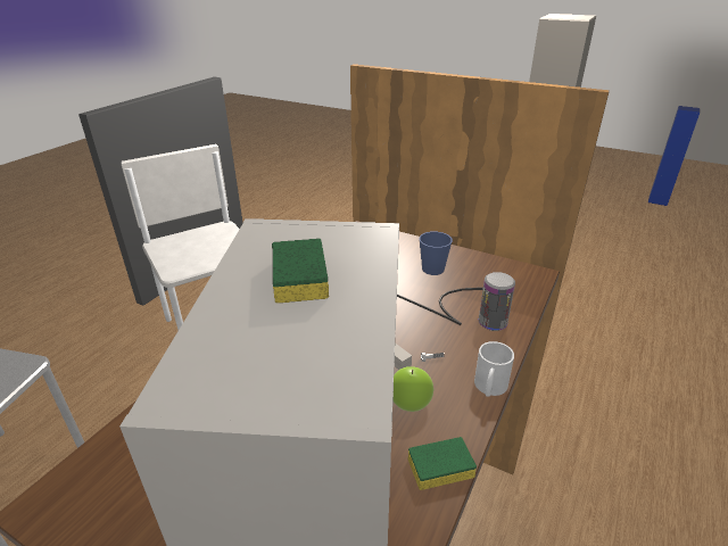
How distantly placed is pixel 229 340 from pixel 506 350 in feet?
2.090

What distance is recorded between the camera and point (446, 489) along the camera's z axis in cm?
81.5

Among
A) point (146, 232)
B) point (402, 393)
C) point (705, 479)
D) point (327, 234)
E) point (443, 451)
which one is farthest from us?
point (146, 232)

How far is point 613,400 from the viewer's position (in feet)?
6.976

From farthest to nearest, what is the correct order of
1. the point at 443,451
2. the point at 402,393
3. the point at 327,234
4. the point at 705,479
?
the point at 705,479 → the point at 402,393 → the point at 443,451 → the point at 327,234

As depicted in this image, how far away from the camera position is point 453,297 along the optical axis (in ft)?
4.137

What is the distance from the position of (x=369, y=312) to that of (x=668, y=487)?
5.852ft

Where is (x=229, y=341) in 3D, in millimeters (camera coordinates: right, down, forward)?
(-136, 70, 511)

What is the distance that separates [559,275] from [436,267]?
1.119 ft

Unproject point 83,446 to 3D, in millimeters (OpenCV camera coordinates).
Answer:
(-493, 305, 889)

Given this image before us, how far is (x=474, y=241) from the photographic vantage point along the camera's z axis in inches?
56.82

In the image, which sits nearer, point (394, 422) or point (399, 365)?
point (394, 422)

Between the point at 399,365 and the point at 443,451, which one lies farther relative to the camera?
the point at 399,365

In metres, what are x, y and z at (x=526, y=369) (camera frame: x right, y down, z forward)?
(0.504, 0.299, 1.573)

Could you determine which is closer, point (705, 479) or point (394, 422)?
point (394, 422)

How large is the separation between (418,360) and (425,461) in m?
0.275

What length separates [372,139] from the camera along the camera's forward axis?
4.739 feet

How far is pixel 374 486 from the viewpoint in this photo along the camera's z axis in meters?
0.438

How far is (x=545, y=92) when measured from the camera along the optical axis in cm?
116.5

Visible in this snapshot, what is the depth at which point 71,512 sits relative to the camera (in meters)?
0.785

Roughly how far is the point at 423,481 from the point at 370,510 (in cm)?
37.4

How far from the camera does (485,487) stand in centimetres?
179.0

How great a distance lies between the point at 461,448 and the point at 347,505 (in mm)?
436
